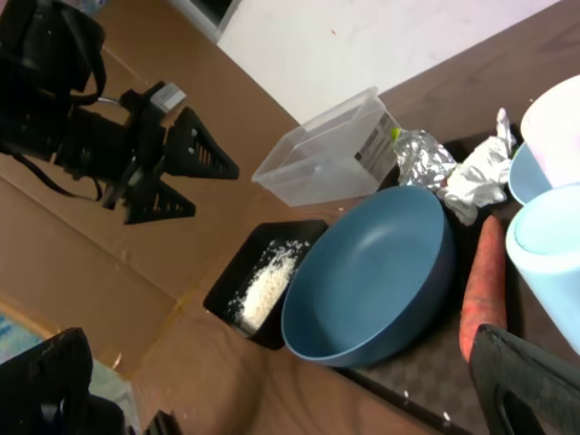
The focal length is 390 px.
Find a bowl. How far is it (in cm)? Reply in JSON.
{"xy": [373, 277], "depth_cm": 42.2}
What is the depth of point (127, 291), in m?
0.939
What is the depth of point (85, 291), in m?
0.903
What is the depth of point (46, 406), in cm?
8.1
